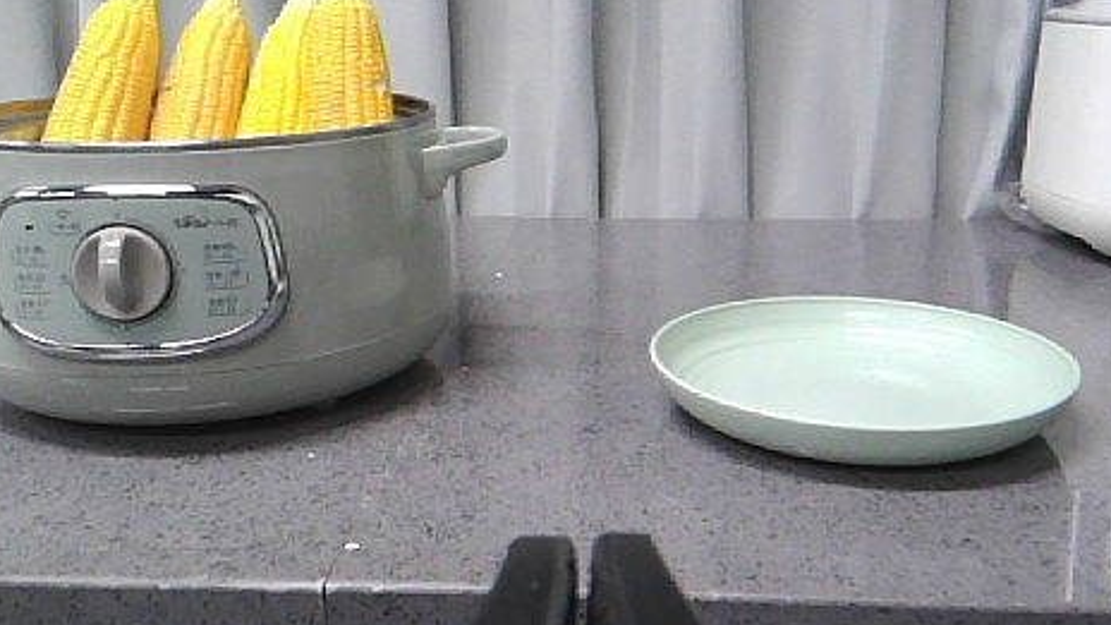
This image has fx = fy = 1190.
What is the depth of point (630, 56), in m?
1.004
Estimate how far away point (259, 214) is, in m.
0.508
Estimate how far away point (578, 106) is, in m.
0.999
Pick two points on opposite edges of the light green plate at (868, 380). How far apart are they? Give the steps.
Physical size ~ 18.5 cm
Edge pixels: (664, 380), (1078, 380)
Apparent size = 1078 - 664 = 414 px
